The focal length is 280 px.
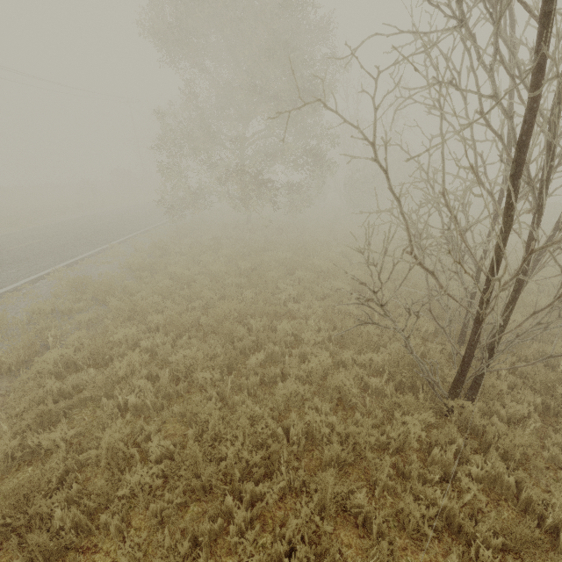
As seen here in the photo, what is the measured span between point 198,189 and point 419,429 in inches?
655

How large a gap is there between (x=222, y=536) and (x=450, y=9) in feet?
22.1

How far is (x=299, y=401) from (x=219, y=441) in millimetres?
1462

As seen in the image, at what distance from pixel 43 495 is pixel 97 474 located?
2.00 feet

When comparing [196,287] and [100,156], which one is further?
[100,156]

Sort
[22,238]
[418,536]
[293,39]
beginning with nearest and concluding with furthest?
[418,536] → [293,39] → [22,238]

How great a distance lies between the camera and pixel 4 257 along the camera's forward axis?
11539 mm

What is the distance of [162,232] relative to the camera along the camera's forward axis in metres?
17.6

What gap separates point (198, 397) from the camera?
4992mm

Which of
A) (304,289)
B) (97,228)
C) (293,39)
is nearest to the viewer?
(304,289)

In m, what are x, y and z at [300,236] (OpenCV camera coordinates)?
(1.11, -2.49, 15.80)

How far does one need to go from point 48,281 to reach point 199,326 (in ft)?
21.4

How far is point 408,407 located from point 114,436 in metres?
4.47

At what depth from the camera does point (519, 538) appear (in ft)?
10.1

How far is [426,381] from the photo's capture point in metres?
5.28

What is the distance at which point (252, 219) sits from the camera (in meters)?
20.0

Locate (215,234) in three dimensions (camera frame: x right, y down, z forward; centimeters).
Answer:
(-369, -265, 1586)

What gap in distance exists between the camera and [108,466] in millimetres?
3725

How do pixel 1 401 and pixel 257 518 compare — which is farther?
pixel 1 401

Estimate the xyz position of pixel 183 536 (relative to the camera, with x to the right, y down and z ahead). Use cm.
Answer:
(-111, 293, 322)
